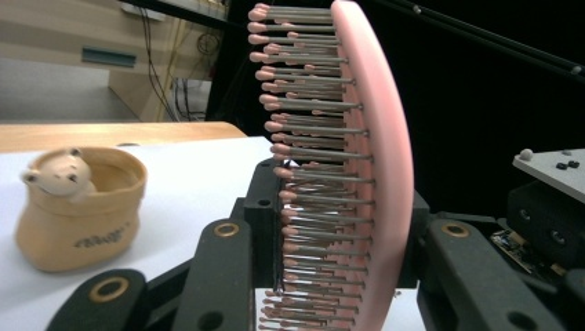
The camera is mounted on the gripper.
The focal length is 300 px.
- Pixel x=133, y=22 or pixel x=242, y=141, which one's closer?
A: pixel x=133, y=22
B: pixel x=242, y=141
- B: pixel x=242, y=141
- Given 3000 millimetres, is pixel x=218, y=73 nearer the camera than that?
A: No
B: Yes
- B: Yes
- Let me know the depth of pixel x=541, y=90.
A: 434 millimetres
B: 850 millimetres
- B: 850 millimetres
